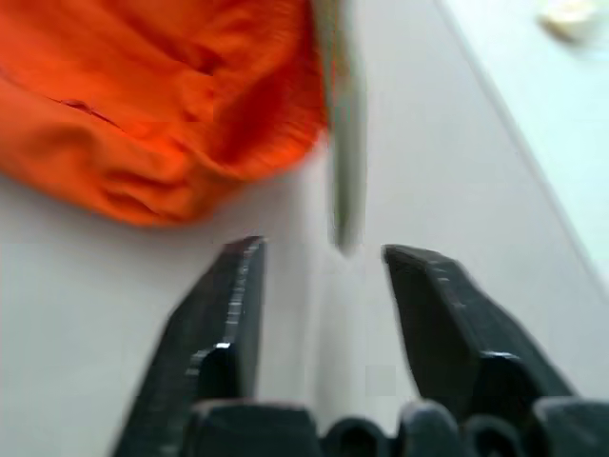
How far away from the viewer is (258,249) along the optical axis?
3.49 inches

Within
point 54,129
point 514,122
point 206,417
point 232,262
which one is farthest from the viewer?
point 514,122

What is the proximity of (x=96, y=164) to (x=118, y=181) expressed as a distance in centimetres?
1.0

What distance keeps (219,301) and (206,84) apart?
14.2 cm

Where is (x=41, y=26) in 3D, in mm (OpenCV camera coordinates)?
(-117, -91, 171)

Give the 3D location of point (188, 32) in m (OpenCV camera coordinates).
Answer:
(-0.053, -0.093, 0.181)

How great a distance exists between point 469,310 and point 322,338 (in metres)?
0.100

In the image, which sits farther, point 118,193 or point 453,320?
point 118,193

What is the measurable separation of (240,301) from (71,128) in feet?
0.396

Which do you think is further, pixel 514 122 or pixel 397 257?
pixel 514 122

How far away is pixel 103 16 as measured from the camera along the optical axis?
177 mm

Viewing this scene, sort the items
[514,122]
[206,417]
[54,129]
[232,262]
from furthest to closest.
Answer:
[514,122] → [54,129] → [232,262] → [206,417]

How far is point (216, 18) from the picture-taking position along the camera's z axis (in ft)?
0.560

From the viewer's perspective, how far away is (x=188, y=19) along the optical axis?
17.5cm

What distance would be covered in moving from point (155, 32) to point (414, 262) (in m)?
0.175

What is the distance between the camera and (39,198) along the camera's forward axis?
0.469 ft

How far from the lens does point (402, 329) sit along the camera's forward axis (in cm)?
8.8

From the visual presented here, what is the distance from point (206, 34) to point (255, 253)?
13.7cm

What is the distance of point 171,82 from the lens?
0.606 feet

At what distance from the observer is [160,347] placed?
0.201 feet

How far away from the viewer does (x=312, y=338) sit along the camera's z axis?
0.157 m

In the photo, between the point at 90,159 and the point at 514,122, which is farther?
the point at 514,122

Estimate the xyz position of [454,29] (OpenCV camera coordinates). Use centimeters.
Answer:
(13.8, -17.4, 33.2)
